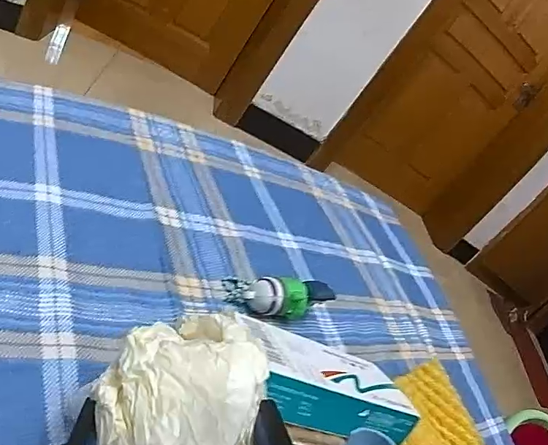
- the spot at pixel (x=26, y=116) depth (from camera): 233 mm
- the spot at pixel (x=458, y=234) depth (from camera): 2267 mm
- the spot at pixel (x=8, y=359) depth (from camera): 130 mm
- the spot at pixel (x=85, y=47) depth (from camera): 1673 mm
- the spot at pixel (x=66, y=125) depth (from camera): 247 mm
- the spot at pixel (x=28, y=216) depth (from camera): 181 mm
